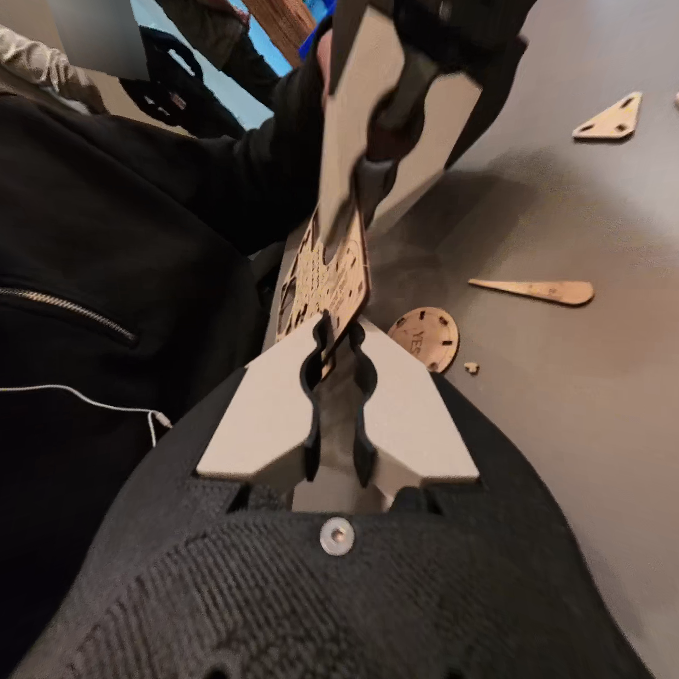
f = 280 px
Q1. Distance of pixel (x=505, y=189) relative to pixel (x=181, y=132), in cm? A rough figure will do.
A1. It's about 260 centimetres.

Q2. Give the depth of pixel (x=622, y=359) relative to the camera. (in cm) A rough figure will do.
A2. I'd say 12 centimetres.

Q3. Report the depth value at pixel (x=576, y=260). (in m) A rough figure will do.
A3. Roughly 0.14 metres from the viewpoint.

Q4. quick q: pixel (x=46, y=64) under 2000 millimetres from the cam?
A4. yep

